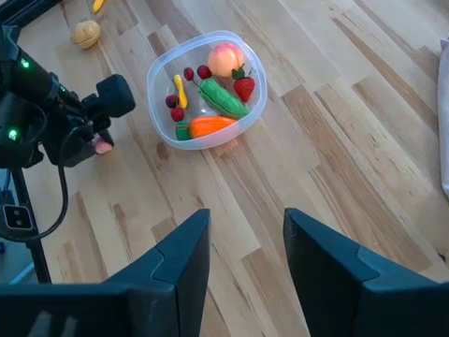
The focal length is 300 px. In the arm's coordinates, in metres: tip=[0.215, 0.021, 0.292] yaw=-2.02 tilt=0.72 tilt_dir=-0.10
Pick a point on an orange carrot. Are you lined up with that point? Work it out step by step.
Orange carrot: pixel (211, 125)
Where the gripper would land if it went straight down: (299, 254)
Gap right in the picture ≈ -0.109 m
Gap up in the picture ≈ 0.180 m
Picture right, in the arm's axes = (cos(yaw), sin(yaw)) = (cos(-2.02), sin(-2.02)) = (-0.434, -0.901)
Picture up, in the arm's axes = (-sin(yaw), cos(yaw)) = (0.901, -0.434)
Move = gap right × picture right + gap up × picture up = -0.109 × (-0.434, -0.901) + 0.180 × (0.901, -0.434) = (0.209, 0.020) m
New position = tip + move = (0.215, 0.021) + (0.209, 0.020) = (0.424, 0.041) m
Distance to move = √(0.209² + 0.020²) = 0.210 m
Lined up (within 0.02 m)? 0.210 ≥ 0.02, so no
